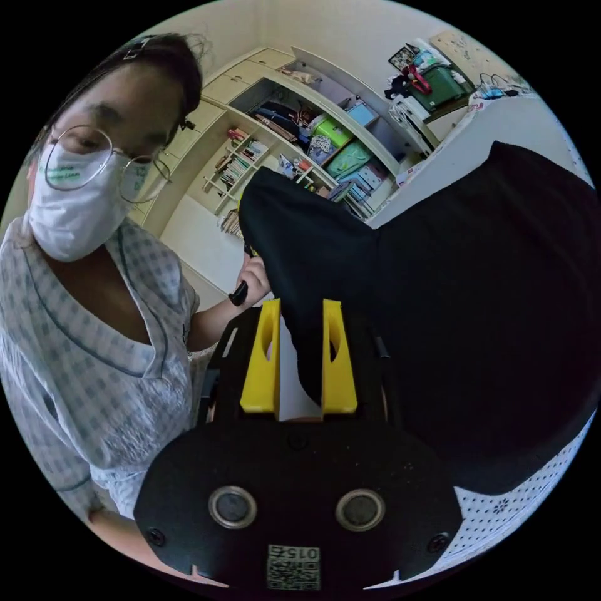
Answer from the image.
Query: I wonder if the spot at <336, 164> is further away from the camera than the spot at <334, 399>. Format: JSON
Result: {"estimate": true}
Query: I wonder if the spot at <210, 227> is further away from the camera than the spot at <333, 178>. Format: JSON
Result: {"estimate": true}
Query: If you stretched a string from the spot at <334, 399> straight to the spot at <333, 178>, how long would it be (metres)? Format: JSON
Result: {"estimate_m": 2.33}
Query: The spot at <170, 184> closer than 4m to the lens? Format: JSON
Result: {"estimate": true}
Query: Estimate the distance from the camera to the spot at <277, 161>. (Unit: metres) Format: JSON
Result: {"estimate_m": 1.93}
